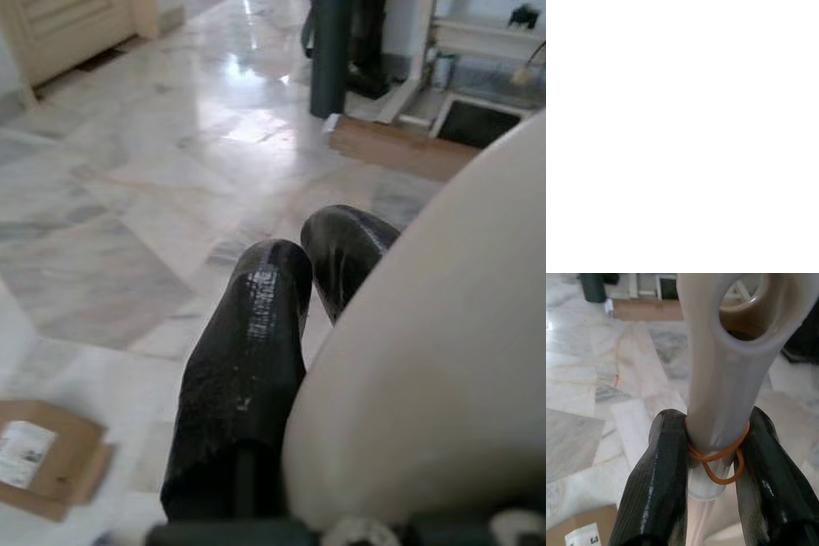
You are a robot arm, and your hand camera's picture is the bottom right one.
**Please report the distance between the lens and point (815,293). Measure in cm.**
6.0 centimetres

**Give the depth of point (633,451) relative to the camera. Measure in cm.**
86.3 centimetres

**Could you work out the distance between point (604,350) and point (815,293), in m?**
1.162 metres

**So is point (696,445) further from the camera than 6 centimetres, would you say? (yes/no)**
Yes

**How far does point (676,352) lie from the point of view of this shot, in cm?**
116.5 centimetres

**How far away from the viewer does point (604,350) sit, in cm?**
111.9 centimetres

